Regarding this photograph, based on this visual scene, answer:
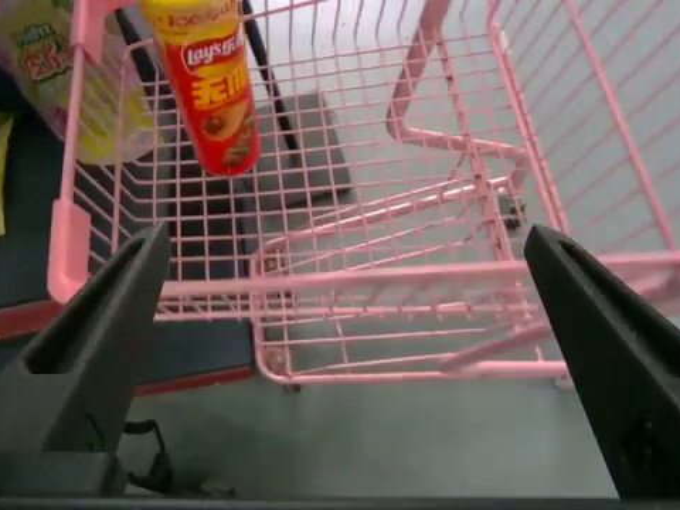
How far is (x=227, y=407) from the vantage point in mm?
970

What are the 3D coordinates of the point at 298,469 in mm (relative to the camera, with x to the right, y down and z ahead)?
(-84, 427, 927)

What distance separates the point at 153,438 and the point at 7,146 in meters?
0.643

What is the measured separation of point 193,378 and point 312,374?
235 mm

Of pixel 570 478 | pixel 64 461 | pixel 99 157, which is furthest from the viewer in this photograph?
pixel 570 478

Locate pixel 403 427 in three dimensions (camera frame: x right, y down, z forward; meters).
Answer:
(0.122, 0.341, 0.936)

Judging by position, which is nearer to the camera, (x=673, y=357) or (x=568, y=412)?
(x=673, y=357)

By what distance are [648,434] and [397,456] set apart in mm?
919

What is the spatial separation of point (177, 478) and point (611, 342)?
1030 mm

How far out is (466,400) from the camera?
0.945m

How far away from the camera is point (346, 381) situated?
871 millimetres

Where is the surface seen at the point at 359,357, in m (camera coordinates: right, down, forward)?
(0.037, 0.210, 0.959)

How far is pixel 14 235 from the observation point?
570mm

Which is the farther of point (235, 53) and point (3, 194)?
point (3, 194)

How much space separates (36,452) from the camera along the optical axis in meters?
0.061

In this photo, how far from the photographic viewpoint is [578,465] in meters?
0.894

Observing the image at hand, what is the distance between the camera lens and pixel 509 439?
917mm

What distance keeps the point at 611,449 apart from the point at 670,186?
4.116 feet

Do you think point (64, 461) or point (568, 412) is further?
point (568, 412)

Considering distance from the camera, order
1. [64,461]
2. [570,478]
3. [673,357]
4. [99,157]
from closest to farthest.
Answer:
[64,461], [673,357], [99,157], [570,478]

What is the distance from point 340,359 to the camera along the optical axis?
960 millimetres

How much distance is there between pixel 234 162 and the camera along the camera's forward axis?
44.7cm
